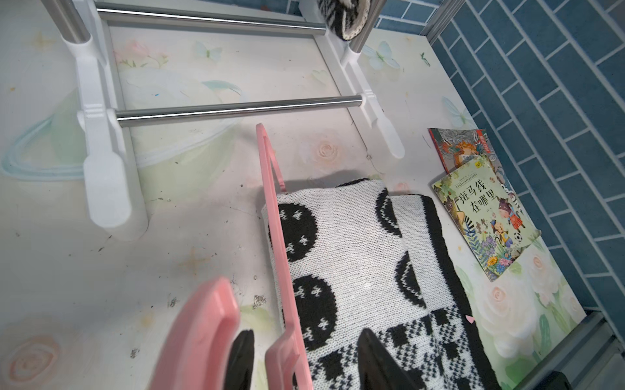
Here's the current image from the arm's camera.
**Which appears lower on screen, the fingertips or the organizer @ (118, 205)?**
In the photo, the fingertips appear lower than the organizer @ (118, 205).

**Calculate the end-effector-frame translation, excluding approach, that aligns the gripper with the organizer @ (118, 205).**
Correction is 170mm to the left and 1mm up.

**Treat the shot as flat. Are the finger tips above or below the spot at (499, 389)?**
The finger tips appear above the spot at (499, 389) in the shot.

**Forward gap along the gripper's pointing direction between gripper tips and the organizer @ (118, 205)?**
116mm in the pointing direction.

